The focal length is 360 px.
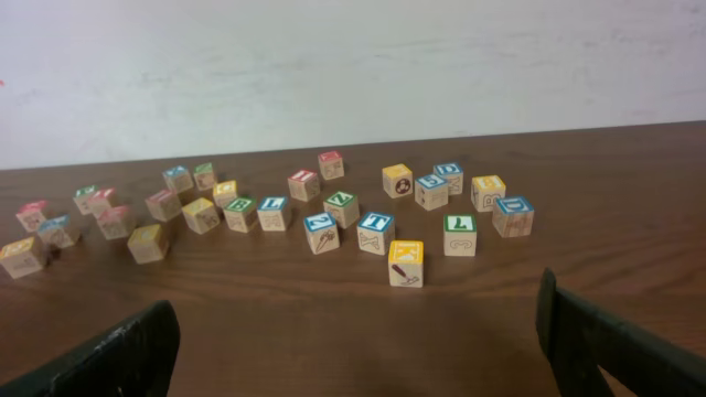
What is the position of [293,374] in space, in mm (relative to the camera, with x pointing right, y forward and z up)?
(-41, 266, -133)

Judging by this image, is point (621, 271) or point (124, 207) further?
point (124, 207)

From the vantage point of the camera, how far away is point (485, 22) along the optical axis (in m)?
0.505

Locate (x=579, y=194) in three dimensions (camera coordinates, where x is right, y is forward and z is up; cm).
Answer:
(26.9, 41.6, 0.3)

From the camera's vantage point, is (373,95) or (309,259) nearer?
(309,259)

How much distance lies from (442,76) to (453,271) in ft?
1.104

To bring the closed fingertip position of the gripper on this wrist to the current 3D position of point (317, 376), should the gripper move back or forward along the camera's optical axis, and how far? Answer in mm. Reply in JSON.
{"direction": "forward", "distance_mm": 167}

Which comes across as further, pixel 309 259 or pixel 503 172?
pixel 503 172

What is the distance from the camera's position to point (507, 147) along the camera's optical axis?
1.778ft

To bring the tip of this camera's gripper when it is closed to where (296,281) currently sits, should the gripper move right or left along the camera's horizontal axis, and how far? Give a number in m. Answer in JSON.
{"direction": "left", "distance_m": 0.052}

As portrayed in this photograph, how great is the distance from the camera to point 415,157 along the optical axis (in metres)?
0.550

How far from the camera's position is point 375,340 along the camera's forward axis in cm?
28.3

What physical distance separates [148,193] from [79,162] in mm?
274

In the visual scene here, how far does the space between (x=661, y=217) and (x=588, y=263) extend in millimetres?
117

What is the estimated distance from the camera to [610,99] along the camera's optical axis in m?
0.542

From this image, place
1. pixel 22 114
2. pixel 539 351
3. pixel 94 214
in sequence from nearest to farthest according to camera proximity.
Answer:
pixel 539 351
pixel 94 214
pixel 22 114

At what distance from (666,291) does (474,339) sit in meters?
0.165

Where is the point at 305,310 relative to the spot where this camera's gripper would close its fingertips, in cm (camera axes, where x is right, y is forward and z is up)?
(-3.9, 22.3, -6.6)

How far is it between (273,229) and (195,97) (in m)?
0.326

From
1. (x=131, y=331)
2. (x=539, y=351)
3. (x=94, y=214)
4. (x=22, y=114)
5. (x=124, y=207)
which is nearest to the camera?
(x=131, y=331)

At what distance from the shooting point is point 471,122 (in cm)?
58.4

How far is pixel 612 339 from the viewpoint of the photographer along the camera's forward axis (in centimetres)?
7.0

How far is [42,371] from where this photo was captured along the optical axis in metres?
0.061

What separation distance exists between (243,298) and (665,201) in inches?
18.01

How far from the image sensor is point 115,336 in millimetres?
72

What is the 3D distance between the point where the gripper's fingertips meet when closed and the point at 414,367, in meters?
0.193

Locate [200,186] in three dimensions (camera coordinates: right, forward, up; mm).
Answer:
(-223, 536, 15)
